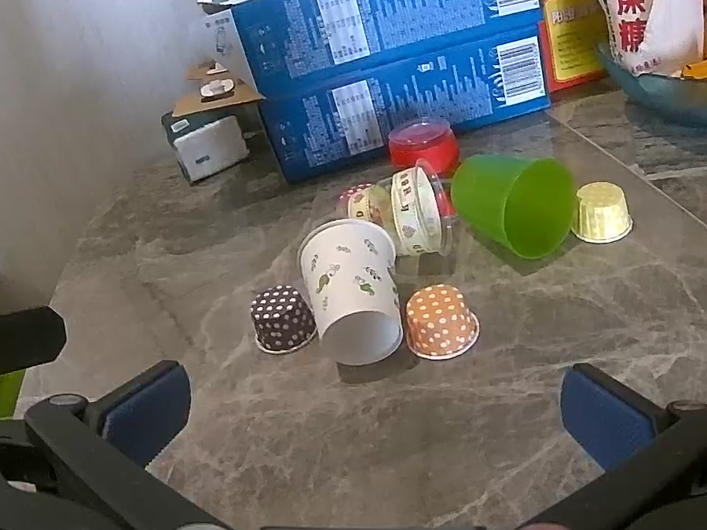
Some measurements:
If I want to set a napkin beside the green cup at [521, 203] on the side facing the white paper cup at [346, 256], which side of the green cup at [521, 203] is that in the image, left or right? left
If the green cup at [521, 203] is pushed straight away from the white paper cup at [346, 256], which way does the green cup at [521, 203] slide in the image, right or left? right
